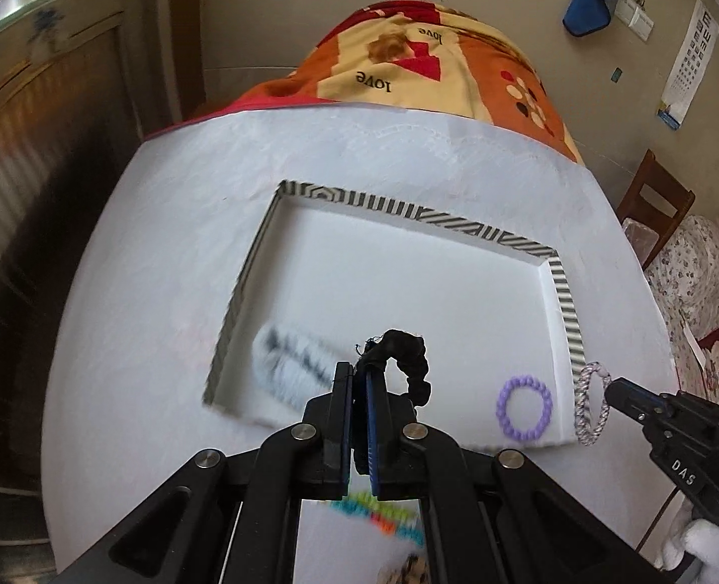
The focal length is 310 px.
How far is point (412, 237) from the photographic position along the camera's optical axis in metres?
0.329

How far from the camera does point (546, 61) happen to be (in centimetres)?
47.9

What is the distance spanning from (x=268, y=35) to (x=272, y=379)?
68.3cm

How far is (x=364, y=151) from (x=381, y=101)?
99 mm

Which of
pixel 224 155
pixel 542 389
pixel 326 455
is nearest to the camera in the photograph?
pixel 326 455

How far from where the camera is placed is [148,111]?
1.401 ft

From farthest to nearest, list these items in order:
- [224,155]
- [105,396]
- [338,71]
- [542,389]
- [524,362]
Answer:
[338,71], [224,155], [524,362], [542,389], [105,396]

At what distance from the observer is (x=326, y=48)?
0.414 metres

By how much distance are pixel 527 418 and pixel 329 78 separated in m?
0.470

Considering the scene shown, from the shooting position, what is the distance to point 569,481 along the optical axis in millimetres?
216

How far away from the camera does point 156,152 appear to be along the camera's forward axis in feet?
1.029

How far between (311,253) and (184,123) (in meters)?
0.269

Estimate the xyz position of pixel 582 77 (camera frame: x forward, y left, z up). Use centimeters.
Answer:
(48.8, -57.3, 55.0)

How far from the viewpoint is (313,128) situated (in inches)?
13.23

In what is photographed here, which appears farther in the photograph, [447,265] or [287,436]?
[447,265]

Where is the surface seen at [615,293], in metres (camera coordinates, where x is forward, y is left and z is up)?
(0.366, -0.405, -0.003)

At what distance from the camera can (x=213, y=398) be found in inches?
7.61

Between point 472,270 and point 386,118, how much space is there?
0.731 feet

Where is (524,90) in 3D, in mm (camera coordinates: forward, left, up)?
(442, -321, 392)

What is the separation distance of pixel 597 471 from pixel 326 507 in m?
0.294

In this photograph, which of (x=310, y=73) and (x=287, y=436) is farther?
(x=310, y=73)

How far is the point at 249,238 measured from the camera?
292 millimetres
